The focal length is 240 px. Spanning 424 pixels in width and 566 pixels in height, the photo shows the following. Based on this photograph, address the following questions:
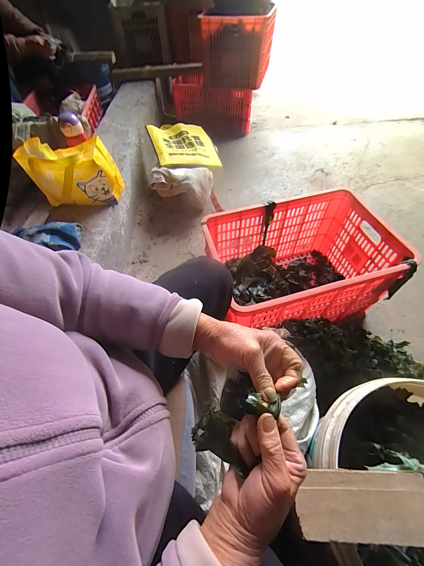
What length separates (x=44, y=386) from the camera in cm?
16.1

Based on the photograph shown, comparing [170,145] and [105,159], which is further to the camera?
[170,145]

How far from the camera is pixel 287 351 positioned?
276 mm

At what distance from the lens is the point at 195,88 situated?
1.42 meters

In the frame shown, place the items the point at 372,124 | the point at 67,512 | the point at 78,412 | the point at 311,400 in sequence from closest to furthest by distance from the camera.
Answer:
the point at 67,512, the point at 78,412, the point at 311,400, the point at 372,124

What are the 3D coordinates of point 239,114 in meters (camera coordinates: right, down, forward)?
(0.188, -1.151, 1.612)

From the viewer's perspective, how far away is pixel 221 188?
1.25 meters

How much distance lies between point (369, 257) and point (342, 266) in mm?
138

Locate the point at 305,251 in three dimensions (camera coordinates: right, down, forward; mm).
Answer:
(398, -132, 1002)

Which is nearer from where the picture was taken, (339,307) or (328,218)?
(339,307)

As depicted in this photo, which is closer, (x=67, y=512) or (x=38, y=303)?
(x=67, y=512)

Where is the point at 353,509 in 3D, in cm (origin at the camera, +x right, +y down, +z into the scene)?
(15.9, 25.3, 26.3)

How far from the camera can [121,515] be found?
0.19m

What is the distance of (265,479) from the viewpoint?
21.2cm

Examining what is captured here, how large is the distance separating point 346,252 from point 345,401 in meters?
0.63

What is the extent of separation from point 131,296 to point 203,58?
170.1 cm

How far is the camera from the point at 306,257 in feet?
3.19

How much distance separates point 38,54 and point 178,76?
0.76 m

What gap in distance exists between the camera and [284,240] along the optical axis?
2.985 ft

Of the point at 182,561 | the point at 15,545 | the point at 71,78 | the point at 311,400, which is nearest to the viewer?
the point at 15,545

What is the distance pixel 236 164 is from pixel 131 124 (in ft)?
1.94

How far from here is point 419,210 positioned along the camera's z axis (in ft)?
3.67

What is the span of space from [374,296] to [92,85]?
170.1 centimetres
